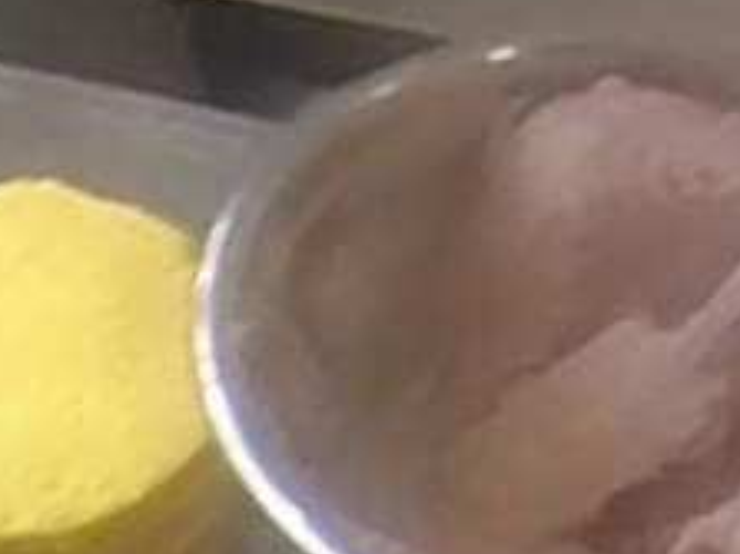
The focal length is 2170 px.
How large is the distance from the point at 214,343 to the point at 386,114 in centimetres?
12.2

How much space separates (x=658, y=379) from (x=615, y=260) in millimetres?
48

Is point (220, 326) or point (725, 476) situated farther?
point (725, 476)

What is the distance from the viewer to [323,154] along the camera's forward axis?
0.761 m

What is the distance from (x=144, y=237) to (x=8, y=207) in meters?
0.054

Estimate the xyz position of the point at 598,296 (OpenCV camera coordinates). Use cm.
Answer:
(8.2, 0.7, 78.6)

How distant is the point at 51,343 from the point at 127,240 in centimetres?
5.8

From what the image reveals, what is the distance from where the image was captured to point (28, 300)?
77.1cm

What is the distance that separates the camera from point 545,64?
77.6 cm

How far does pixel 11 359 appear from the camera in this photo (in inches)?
29.57

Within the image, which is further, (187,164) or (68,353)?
(187,164)

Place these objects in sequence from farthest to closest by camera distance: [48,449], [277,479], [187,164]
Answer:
[187,164], [48,449], [277,479]

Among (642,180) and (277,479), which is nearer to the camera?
(277,479)

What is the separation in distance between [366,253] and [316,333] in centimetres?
3.4

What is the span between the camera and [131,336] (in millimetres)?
758

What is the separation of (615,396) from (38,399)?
19.9 cm

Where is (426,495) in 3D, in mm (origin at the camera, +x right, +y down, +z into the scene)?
(20, 76, 760)

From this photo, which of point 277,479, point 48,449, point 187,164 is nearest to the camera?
point 277,479

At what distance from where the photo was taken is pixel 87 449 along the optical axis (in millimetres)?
723

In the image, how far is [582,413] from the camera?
75.8 centimetres

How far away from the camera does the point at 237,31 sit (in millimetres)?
993

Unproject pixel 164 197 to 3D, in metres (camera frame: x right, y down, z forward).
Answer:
(-0.090, -0.035, 0.949)

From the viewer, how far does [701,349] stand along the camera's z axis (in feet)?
2.505
